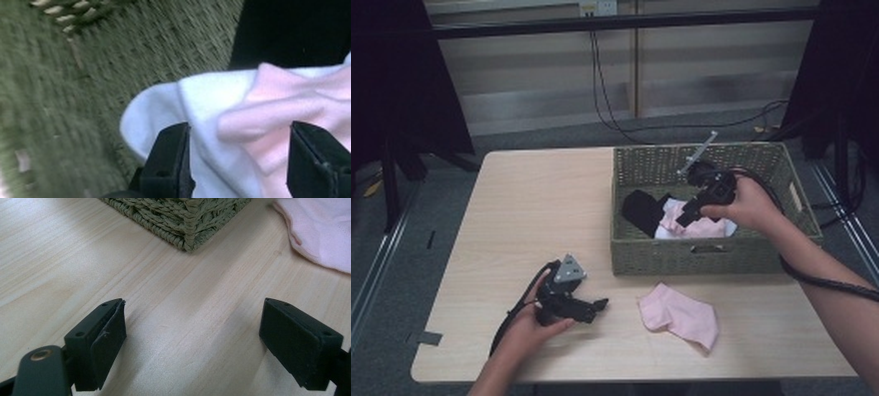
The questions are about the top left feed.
In the actual world, the pink sock at (x=335, y=111) is how far from the point at (x=45, y=177)? I need it in cm. Digits only.

12.3

What's the range from the camera to the point at (x=101, y=49)? I need it in cm. Digits only.

23.4

What distance separates the point at (x=192, y=133) from the camera? I need it in cm. Digits only.

17.4

The pink sock at (x=335, y=111) is it farther from camera than the point at (x=26, y=191)?

Yes.

Give me the direct distance from the point at (x=101, y=49) to the point at (x=111, y=91). I need it in cm. Digits only.

3.1

How much more remote from the camera is the point at (x=283, y=21) than the point at (x=45, y=177)? I need it in cm. Digits only.

8.5

Need to know how much deeper the point at (x=111, y=91) is than the point at (x=303, y=114). I need it in cm. Digits only.

8.4

What's the spatial distance between the point at (x=26, y=191) and the point at (x=303, y=114)? I need it in cm. Digits only.

11.3

